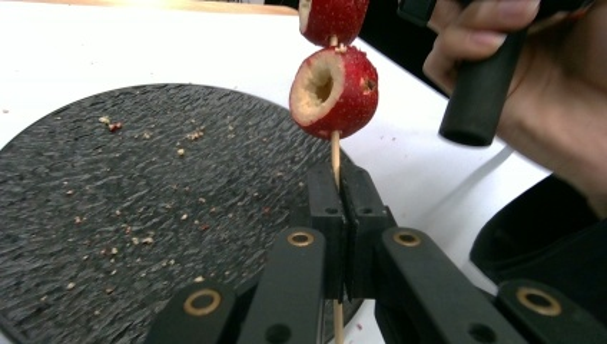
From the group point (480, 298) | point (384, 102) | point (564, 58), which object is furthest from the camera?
point (384, 102)

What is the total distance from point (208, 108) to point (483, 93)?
0.19 metres

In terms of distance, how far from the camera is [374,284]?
0.261ft

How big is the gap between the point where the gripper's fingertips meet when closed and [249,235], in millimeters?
82

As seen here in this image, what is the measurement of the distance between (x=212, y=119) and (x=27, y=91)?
129 mm

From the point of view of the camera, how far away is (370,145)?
30.5cm

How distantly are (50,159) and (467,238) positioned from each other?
0.937ft

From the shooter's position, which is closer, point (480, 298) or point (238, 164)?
point (480, 298)

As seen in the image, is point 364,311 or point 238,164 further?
point 238,164

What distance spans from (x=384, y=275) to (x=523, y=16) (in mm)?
125

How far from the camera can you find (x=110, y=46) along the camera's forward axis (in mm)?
291

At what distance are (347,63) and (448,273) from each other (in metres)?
0.05

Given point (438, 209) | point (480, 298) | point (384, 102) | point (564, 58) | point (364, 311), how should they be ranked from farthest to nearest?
1. point (384, 102)
2. point (438, 209)
3. point (364, 311)
4. point (564, 58)
5. point (480, 298)

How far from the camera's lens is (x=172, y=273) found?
5.88 inches

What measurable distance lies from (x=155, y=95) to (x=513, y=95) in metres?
0.22

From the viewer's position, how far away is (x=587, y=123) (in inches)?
5.39

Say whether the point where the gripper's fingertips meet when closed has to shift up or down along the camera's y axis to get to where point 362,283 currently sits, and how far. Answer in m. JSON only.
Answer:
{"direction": "down", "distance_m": 0.021}

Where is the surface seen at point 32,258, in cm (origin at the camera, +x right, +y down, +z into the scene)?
(-11.3, 3.6, 12.8)

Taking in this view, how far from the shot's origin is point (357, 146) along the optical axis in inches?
11.68

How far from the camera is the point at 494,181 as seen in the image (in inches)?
12.84

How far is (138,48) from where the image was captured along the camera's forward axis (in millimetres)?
303

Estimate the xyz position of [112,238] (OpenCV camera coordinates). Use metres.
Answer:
(-0.094, 0.032, 0.151)

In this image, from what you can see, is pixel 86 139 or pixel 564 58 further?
pixel 86 139

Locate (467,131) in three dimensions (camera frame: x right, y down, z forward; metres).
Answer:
(0.072, -0.018, 0.136)

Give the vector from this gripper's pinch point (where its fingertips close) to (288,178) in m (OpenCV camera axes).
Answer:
(-0.021, -0.003, 0.107)

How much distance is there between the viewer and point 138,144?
199mm

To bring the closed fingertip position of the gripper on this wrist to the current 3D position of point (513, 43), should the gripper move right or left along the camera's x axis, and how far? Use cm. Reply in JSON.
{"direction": "right", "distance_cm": 8.2}
